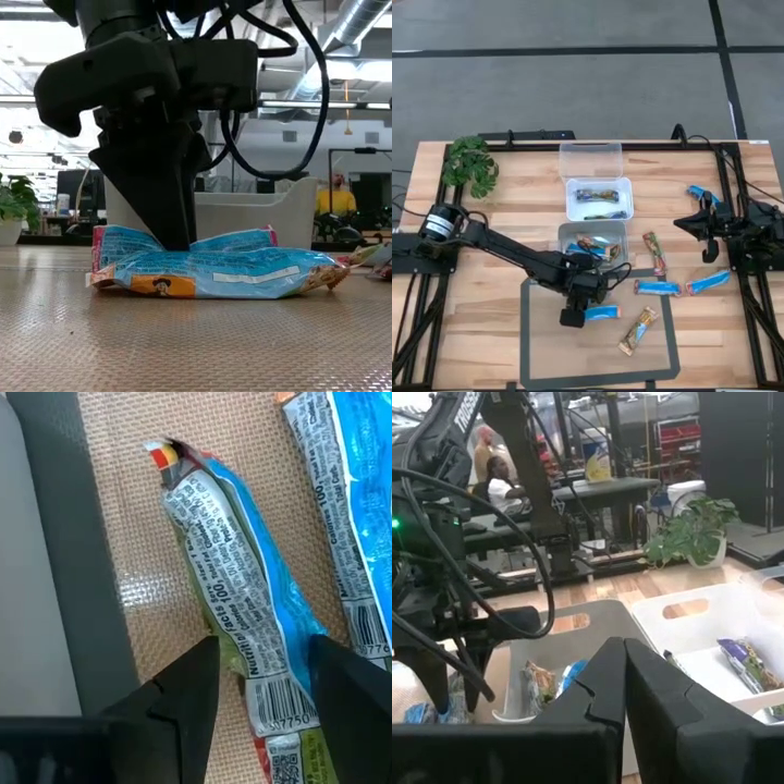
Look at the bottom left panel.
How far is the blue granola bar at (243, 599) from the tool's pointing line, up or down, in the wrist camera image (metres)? Up 0.018 m.
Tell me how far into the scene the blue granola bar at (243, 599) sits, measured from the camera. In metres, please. 0.102 m.
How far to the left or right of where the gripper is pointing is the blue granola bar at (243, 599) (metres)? Left 0.008 m.
